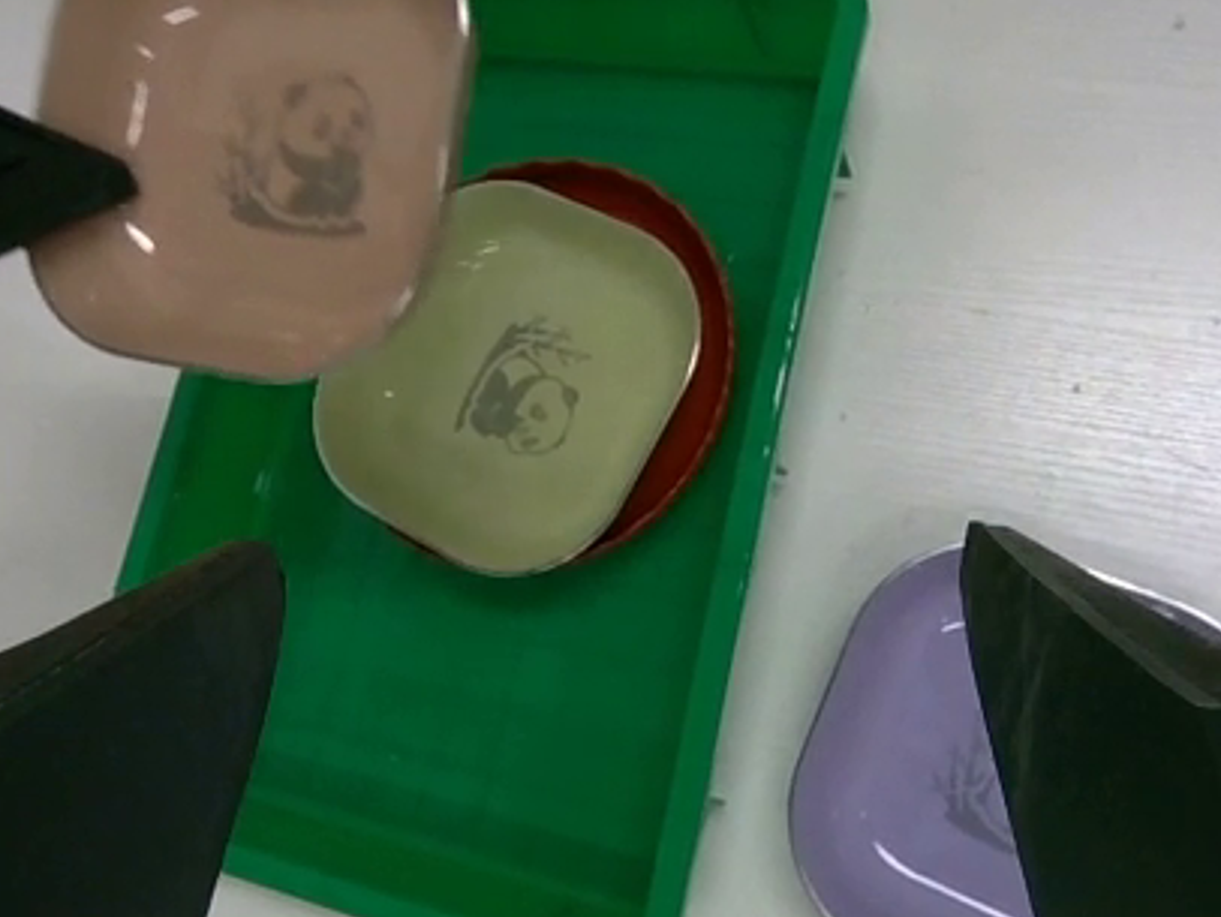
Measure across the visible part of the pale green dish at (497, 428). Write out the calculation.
Actual span ≈ 14.4 cm
Edge pixels: (416, 536), (603, 218)
Apparent span = √((603 − 416)² + (536 − 218)²) = 369 px
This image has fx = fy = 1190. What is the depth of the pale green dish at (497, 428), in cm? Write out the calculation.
Distance = focal length × actual span ÷ apparent span = 1190 × 14.4 ÷ 369 = 46.4 cm
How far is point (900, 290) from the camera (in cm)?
46.7
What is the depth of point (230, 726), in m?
0.131
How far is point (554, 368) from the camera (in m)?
0.480
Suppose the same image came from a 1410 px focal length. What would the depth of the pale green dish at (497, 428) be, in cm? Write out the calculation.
Distance = focal length × actual span ÷ apparent span = 1410 × 14.4 ÷ 369 = 55.0 cm
